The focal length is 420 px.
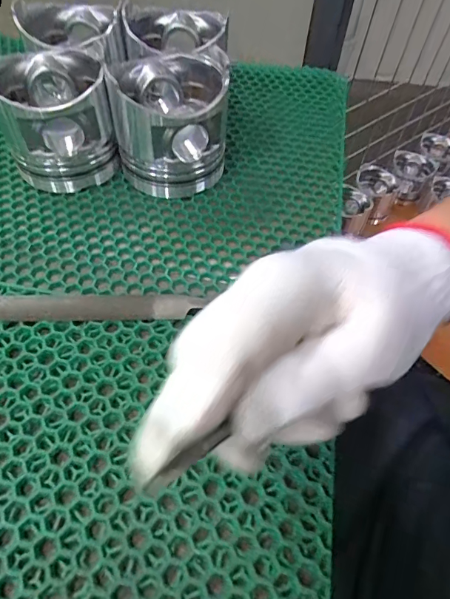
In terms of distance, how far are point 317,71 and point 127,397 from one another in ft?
1.42

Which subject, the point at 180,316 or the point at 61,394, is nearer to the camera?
the point at 61,394

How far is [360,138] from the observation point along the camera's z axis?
33.26 inches

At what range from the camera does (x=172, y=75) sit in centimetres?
33.7

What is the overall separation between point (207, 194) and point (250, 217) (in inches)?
1.73

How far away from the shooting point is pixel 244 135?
410 mm

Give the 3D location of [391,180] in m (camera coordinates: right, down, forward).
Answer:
(0.355, -0.254, 0.889)

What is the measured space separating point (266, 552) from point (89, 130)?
11.85 inches

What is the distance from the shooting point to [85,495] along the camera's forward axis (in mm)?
214

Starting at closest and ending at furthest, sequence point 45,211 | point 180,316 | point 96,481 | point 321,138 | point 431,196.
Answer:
point 96,481 < point 180,316 < point 45,211 < point 321,138 < point 431,196

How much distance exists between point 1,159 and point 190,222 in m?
0.18

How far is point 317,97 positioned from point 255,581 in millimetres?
454

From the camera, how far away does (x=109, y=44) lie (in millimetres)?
358

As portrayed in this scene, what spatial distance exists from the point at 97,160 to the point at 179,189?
75mm

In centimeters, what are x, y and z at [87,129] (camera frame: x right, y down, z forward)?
(-10.3, -12.8, 31.3)

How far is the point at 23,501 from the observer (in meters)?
0.21

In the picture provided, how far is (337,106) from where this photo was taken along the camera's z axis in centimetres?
45.7

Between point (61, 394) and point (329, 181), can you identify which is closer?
point (61, 394)

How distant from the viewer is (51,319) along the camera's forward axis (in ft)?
0.89

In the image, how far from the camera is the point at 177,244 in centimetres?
32.4

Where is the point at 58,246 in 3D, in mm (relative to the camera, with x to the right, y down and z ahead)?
(-125, -40, 313)

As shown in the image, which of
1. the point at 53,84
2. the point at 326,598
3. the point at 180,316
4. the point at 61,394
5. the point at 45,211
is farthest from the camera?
the point at 53,84

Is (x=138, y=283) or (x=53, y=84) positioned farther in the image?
(x=53, y=84)
